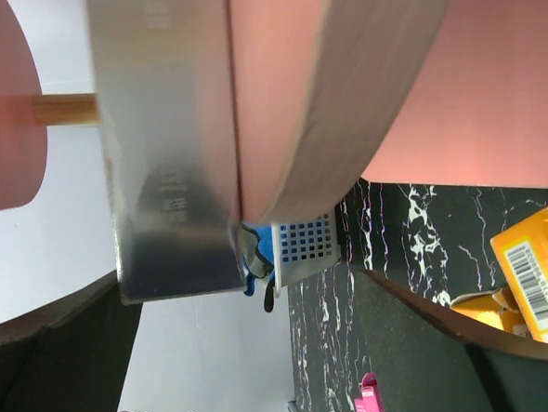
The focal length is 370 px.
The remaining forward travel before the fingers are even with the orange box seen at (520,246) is 0.031 metres.
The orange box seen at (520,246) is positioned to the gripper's right.
